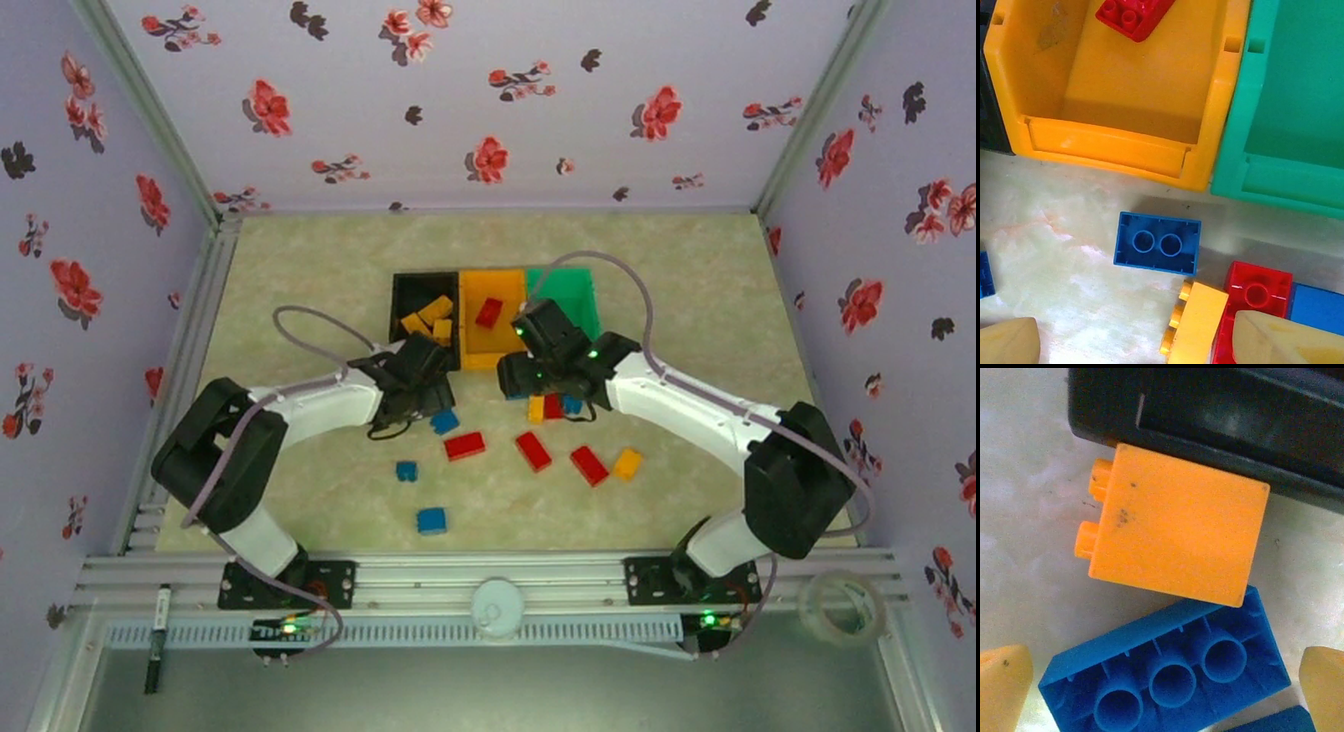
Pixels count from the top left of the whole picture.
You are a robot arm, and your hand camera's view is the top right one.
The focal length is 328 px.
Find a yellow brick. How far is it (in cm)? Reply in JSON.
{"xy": [1194, 327], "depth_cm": 17.2}
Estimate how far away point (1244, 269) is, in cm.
18.0
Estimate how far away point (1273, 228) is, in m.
0.201
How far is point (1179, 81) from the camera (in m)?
0.220
